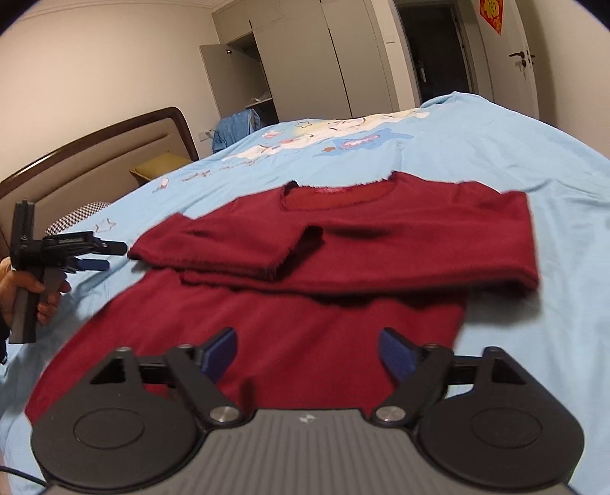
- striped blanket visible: False.
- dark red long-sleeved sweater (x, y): [343, 297]
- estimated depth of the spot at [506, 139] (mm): 446
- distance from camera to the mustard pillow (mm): 1789
